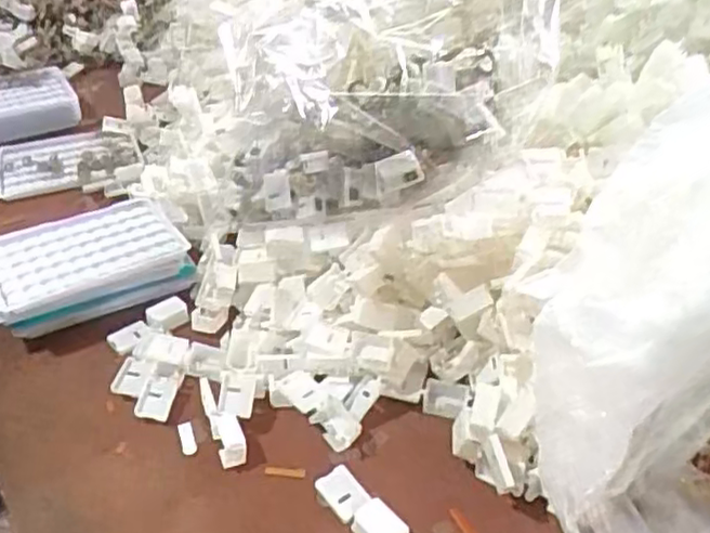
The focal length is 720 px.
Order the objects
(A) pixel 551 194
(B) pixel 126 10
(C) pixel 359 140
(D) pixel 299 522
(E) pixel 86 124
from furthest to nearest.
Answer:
1. (B) pixel 126 10
2. (E) pixel 86 124
3. (C) pixel 359 140
4. (A) pixel 551 194
5. (D) pixel 299 522

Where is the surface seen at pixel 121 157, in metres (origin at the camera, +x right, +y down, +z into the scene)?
(-0.222, -0.104, 0.676)

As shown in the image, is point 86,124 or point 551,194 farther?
point 86,124

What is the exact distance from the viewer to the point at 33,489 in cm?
37.4

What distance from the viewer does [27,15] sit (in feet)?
3.13

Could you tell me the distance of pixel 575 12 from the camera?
2.071 ft

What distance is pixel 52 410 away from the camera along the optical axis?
0.42 meters

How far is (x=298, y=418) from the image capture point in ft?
1.37

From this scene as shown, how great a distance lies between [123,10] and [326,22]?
0.46 m

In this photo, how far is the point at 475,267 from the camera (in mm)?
415

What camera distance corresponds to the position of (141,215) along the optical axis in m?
0.54

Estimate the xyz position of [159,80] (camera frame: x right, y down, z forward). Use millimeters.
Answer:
(-231, -220, 842)

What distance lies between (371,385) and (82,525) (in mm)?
174

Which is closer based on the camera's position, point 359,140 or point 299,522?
point 299,522

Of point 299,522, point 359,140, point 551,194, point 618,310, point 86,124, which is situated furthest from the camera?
point 86,124

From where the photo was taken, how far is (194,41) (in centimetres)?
83.6

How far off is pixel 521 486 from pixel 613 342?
0.393ft

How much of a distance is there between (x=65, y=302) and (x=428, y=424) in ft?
0.82

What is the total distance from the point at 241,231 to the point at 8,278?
16.4 cm

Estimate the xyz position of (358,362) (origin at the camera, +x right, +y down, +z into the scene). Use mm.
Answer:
(2, 57, 428)

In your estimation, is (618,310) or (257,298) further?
(257,298)

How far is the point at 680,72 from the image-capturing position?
489mm

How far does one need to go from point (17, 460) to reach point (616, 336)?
321mm
